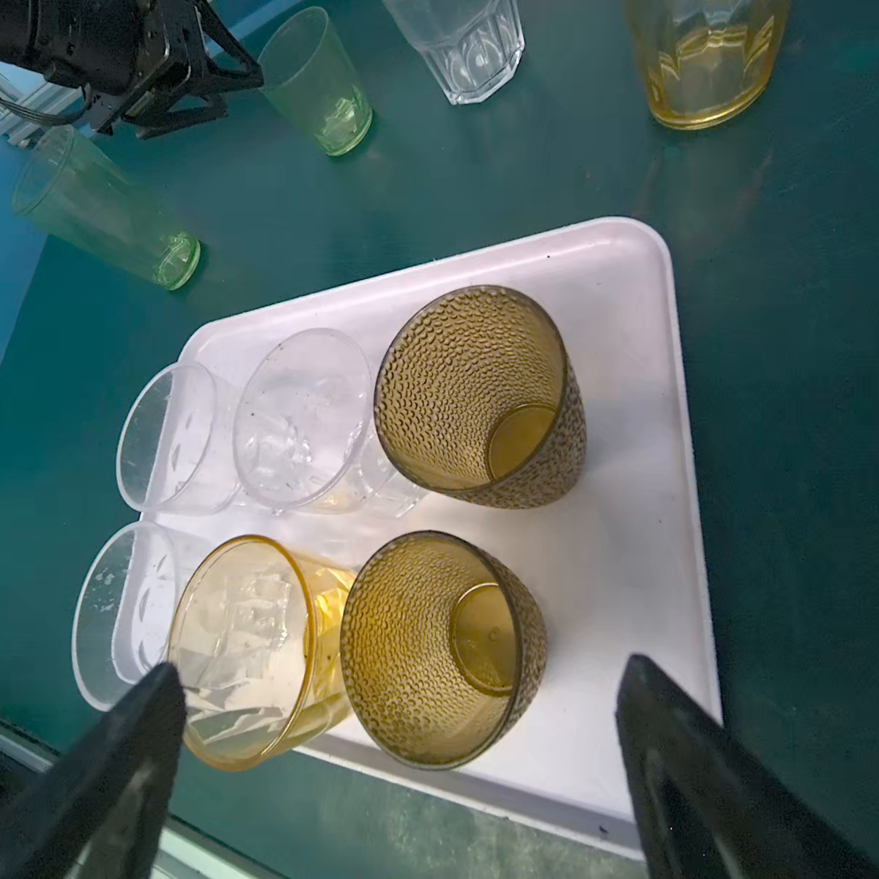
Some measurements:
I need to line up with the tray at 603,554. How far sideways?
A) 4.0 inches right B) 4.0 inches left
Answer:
A
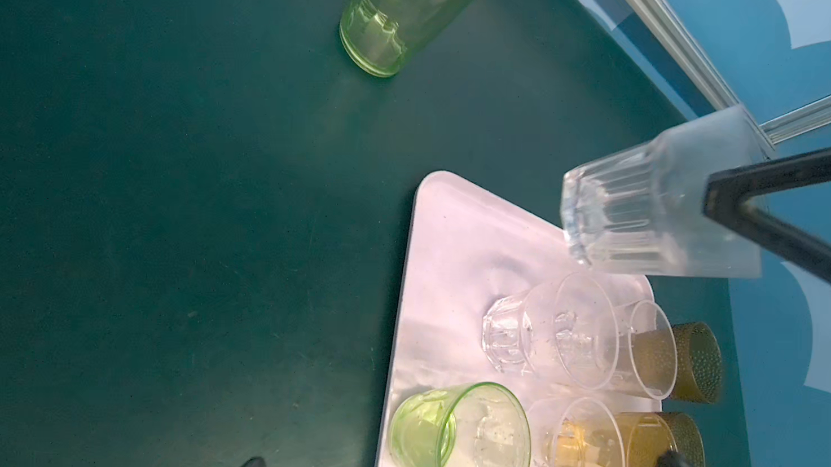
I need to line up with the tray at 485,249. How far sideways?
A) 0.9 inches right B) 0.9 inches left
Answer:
A
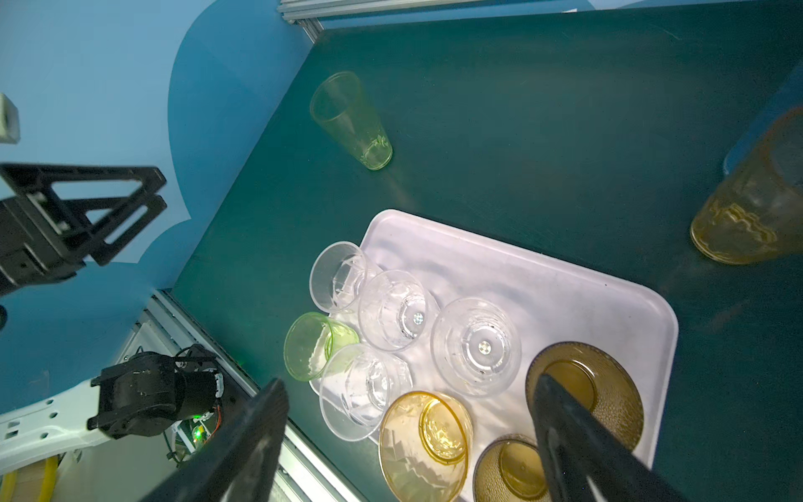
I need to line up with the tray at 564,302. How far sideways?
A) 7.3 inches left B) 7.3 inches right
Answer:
B
